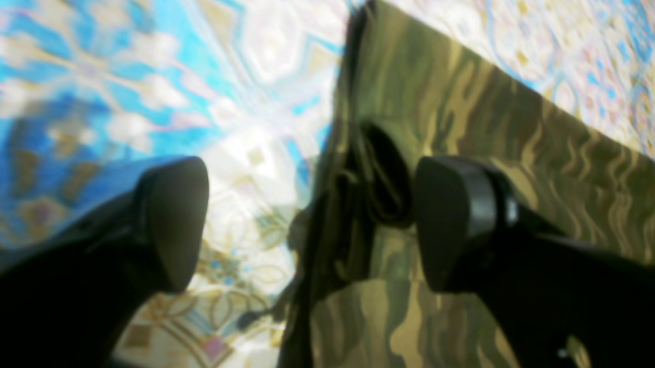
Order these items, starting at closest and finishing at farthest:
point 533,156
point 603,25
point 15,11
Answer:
point 15,11 < point 533,156 < point 603,25

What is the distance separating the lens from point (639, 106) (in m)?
0.368

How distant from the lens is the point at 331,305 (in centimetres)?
14.3

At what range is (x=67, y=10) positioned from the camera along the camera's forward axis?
11.3cm

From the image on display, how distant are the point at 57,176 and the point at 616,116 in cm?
45.1

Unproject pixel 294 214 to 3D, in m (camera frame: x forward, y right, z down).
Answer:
(0.144, -0.015, 0.014)

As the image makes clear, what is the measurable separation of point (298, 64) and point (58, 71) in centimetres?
9.3

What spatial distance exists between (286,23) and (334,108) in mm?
45

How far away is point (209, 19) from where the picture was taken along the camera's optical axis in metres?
0.138

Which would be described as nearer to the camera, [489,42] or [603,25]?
[489,42]

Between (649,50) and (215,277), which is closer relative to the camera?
(215,277)

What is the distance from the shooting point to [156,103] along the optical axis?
12.3 cm

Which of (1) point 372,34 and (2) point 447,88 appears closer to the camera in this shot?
(1) point 372,34

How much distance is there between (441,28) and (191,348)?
22.3 cm

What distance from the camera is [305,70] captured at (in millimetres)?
157

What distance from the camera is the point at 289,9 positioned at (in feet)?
0.515

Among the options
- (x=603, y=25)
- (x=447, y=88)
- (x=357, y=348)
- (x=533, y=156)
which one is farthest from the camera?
(x=603, y=25)

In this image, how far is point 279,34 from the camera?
153mm

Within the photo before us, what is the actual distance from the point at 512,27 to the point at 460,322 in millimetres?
219

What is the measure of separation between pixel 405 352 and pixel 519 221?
0.395 feet

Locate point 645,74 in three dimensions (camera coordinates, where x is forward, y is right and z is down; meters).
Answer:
(0.388, 0.378, -0.131)

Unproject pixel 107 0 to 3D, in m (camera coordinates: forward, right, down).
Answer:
(0.120, -0.082, -0.068)

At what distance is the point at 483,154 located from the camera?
0.211 m
